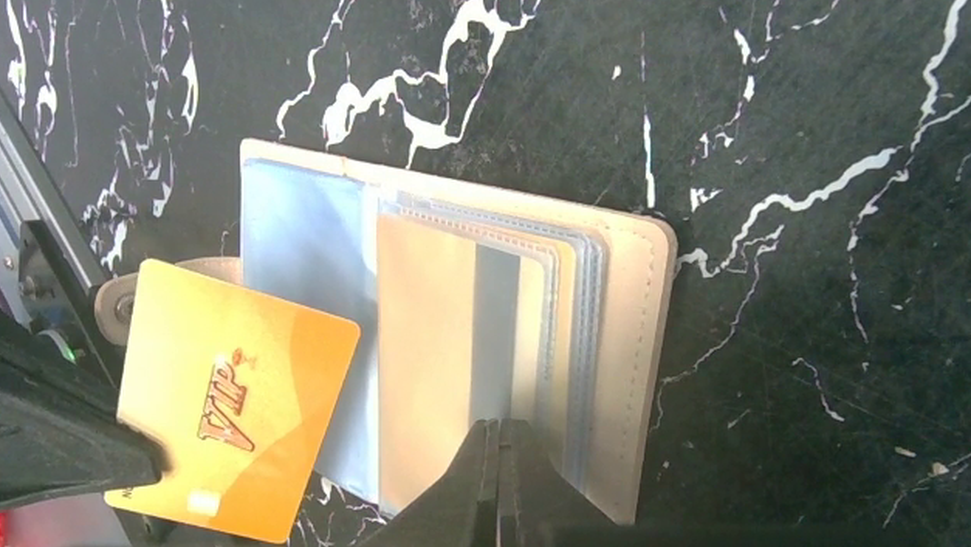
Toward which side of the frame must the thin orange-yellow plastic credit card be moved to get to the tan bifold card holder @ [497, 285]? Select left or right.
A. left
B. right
B
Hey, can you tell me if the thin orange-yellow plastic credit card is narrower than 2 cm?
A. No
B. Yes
A
